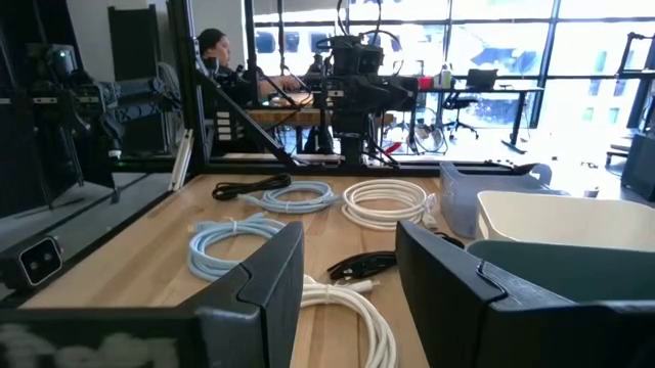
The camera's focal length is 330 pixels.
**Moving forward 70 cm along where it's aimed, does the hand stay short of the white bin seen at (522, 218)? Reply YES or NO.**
NO

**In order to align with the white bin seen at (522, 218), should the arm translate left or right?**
right

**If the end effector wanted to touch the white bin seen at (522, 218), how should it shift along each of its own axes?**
right: 25.0 cm / down: 14.3 cm / forward: 29.9 cm

